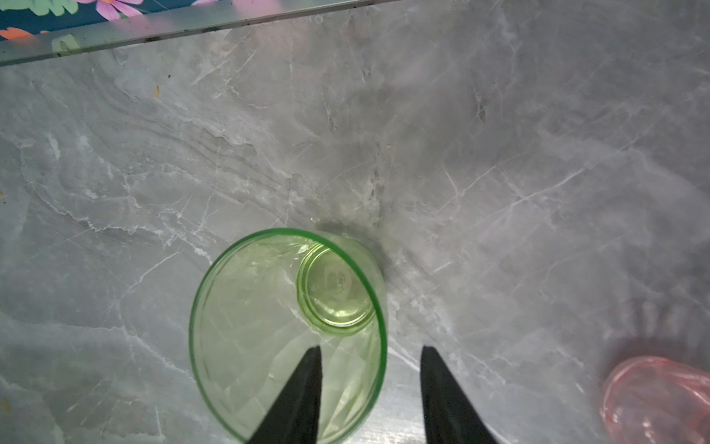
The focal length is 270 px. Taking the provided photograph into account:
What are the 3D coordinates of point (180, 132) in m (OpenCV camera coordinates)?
(-0.143, -0.070, 0.227)

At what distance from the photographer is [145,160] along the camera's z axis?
234 millimetres

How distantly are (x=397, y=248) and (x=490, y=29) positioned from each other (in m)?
0.157

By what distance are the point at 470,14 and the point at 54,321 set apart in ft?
1.348

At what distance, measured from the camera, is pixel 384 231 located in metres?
0.193

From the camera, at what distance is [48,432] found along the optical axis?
0.254 meters

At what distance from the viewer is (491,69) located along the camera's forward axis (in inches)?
6.95

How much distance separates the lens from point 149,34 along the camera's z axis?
0.247 m

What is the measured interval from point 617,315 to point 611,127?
0.113 metres

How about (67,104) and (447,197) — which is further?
(67,104)

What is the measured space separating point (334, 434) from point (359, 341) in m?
0.087

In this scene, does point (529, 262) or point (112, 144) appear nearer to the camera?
point (529, 262)

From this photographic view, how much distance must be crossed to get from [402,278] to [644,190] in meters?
0.161

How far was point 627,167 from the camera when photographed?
161 mm

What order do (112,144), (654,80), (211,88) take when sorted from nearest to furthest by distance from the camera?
(654,80), (211,88), (112,144)

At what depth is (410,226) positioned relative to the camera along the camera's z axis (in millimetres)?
189

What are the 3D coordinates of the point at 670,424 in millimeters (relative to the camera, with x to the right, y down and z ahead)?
(191, 115, 159)

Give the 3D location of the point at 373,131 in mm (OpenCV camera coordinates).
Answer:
(14, -62, 194)

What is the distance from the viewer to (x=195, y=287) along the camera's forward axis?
8.85 inches

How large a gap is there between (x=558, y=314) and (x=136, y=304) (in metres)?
0.318

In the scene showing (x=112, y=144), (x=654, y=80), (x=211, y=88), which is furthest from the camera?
(x=112, y=144)

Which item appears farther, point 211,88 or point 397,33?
point 211,88

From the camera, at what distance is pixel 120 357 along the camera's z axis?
0.240 metres
